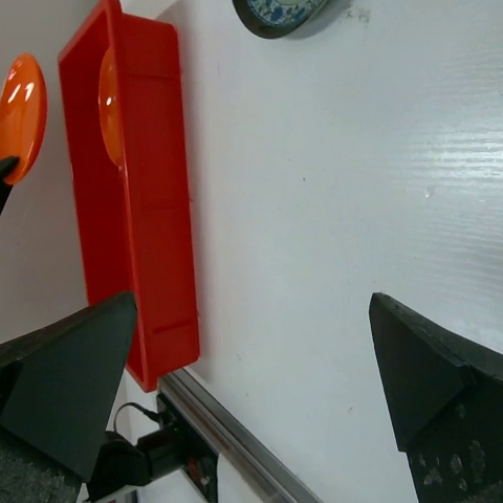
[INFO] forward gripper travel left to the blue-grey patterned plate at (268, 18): 0.251 m
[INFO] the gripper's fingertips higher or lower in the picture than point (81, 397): higher
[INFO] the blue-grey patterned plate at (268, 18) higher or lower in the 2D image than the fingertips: higher
